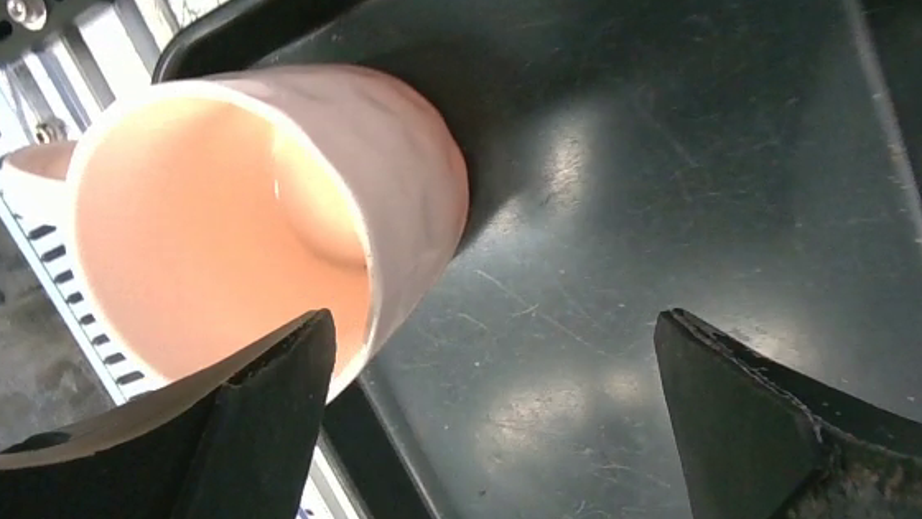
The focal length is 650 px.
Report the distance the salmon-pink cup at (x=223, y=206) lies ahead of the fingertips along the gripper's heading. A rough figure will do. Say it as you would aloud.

Six centimetres

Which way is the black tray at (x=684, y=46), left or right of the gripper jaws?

Right

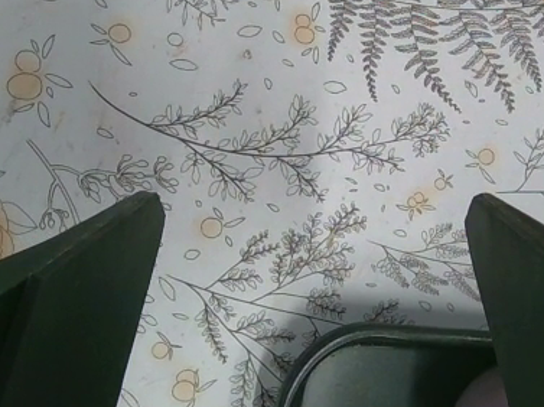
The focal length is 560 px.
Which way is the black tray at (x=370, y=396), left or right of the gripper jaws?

Right

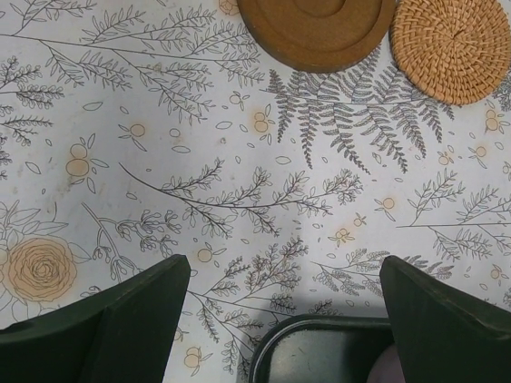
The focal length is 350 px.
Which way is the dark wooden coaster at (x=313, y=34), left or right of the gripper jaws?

Right

